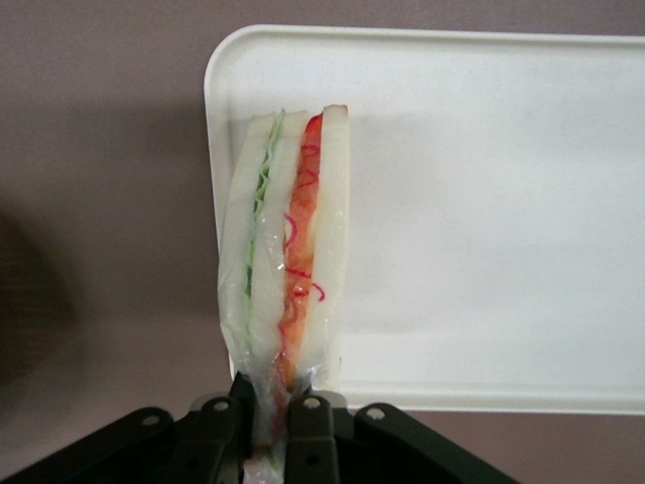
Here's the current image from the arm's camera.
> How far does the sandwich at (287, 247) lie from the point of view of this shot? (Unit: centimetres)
The sandwich at (287, 247) sits about 14.0 centimetres away.
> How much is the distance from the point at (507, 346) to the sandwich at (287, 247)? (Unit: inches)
Approximately 9.3 inches.
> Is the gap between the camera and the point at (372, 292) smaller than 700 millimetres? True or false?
true
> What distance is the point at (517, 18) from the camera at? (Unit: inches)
Estimated at 8.4 inches.
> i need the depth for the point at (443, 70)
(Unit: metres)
The point at (443, 70) sits about 0.222 metres away.
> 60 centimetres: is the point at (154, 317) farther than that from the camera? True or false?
false
